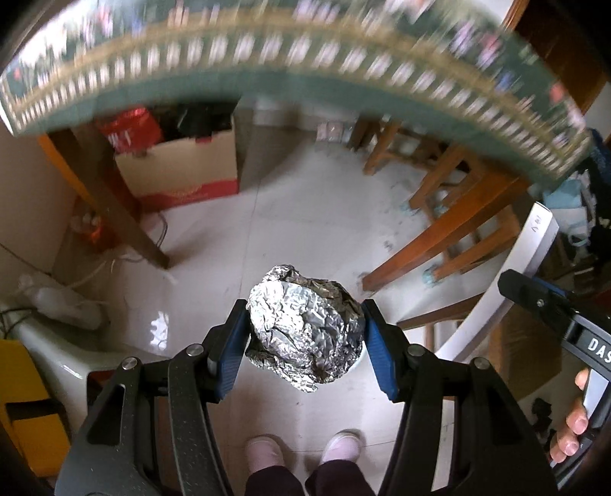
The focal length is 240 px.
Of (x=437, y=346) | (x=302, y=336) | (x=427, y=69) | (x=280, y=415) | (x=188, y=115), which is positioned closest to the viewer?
(x=302, y=336)

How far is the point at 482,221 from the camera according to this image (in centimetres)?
30.6

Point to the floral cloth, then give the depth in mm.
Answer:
(298, 50), 111 mm

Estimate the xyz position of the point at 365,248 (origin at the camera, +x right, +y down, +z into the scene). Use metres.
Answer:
(0.205, 0.011, 0.795)

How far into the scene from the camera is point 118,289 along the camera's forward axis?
1.890 ft

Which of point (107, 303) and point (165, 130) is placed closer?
point (165, 130)

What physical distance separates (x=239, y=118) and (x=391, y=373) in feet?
3.72

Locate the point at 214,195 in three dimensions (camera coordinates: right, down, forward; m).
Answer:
(-0.315, -0.173, 0.750)

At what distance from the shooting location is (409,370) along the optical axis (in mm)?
68

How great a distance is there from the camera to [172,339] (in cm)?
56.2

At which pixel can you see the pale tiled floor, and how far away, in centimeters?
[306,214], 81.0 centimeters

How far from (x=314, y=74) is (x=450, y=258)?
0.73m

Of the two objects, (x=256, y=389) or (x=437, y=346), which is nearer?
(x=256, y=389)

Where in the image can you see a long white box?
(521, 255)

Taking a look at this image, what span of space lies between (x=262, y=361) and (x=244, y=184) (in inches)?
31.47

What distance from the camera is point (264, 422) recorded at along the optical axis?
1.687 feet

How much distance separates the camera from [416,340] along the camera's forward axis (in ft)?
2.26

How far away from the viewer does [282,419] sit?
1.730 feet

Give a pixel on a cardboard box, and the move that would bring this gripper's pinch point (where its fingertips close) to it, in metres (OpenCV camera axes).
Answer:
[183,168], offset (-0.354, -0.260, 0.460)

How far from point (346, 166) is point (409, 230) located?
0.37 metres

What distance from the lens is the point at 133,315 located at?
0.56m
